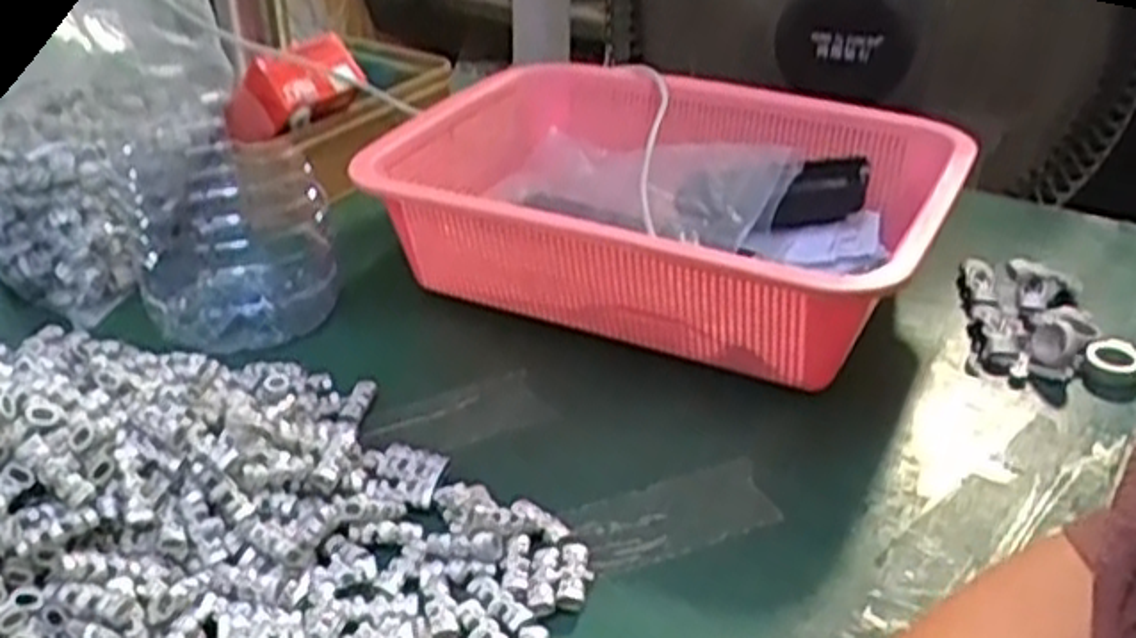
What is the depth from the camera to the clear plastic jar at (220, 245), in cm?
61.9
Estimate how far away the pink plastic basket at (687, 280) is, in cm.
61.0
